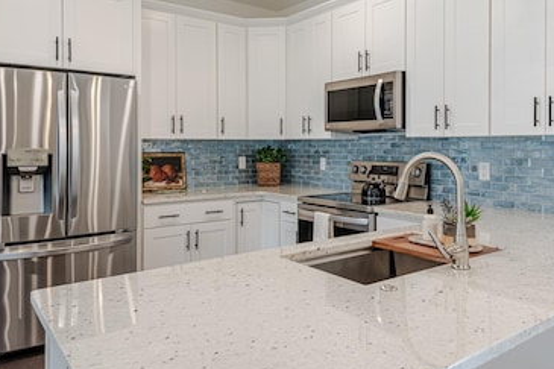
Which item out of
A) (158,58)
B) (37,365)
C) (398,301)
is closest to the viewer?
(398,301)

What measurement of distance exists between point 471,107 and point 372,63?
2.86 feet

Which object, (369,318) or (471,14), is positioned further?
(471,14)

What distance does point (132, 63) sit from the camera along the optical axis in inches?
132

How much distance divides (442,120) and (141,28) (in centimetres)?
233

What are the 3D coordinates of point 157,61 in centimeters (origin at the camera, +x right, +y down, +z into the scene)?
(-93, -98, 369)

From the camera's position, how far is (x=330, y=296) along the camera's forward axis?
1.21 m

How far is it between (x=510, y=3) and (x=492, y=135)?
2.40ft

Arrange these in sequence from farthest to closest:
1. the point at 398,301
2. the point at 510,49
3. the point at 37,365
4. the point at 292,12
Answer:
the point at 292,12, the point at 37,365, the point at 510,49, the point at 398,301

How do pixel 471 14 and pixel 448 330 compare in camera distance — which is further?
pixel 471 14

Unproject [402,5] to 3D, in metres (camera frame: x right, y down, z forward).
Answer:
(0.85, -1.20, 2.94)

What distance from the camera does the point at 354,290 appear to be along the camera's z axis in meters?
1.24

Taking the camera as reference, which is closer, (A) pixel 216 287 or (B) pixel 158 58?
(A) pixel 216 287

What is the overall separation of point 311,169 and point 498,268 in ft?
9.74

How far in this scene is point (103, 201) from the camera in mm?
3195

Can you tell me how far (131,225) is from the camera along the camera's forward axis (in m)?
3.32

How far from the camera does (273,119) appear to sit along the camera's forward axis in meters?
4.15

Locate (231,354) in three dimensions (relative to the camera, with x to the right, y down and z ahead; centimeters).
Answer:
(-8, 32, 90)

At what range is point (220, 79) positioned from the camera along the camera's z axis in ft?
13.2

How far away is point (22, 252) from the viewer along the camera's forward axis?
298 centimetres

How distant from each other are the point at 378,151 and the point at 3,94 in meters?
2.54

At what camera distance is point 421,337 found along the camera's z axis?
3.05 ft

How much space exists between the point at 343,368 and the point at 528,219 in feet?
6.34
